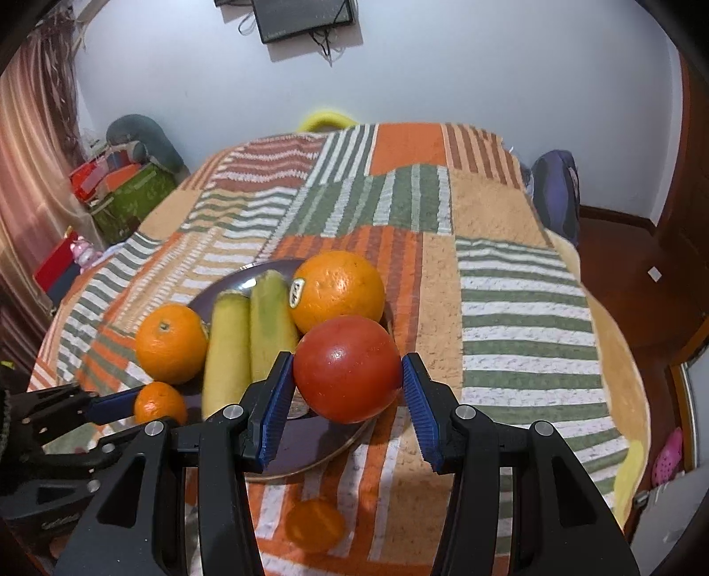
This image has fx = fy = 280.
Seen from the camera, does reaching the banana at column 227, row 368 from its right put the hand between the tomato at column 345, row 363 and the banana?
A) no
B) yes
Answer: B)
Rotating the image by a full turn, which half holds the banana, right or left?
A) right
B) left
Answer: B)
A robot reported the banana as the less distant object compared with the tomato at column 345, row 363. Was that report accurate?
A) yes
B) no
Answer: B)
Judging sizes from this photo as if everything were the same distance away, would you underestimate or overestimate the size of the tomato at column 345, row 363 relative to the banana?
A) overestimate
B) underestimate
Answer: A)
